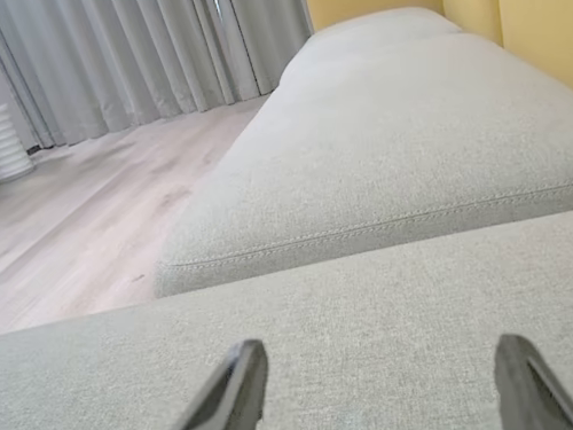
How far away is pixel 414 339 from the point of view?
0.271 meters

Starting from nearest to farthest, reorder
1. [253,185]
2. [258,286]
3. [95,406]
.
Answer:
[95,406]
[258,286]
[253,185]

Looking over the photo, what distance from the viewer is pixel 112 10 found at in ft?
11.811

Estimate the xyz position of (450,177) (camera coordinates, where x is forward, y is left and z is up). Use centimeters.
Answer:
(55.6, -16.2, 3.8)

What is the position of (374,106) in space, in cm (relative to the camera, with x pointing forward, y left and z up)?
(82.6, -12.6, 15.2)

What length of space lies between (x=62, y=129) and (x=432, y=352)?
12.953ft

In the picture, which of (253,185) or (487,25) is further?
(487,25)

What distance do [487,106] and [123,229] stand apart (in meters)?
1.425

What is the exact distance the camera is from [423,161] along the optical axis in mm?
599

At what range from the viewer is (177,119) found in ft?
11.742

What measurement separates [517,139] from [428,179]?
4.49 inches

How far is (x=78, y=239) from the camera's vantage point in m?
1.961

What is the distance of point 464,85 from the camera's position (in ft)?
2.768

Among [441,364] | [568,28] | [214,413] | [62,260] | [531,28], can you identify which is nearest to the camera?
[214,413]

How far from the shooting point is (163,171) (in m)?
2.508

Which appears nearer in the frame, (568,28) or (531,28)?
(568,28)

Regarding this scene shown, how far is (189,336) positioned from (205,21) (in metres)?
3.432

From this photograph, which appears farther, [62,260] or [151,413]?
[62,260]

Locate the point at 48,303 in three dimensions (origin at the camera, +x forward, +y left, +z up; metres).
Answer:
(1.514, 0.596, -0.229)

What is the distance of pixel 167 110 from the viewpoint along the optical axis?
12.371 ft

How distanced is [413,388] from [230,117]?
3039mm

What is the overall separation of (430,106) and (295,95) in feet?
1.301

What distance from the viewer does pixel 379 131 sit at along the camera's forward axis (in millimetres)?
699
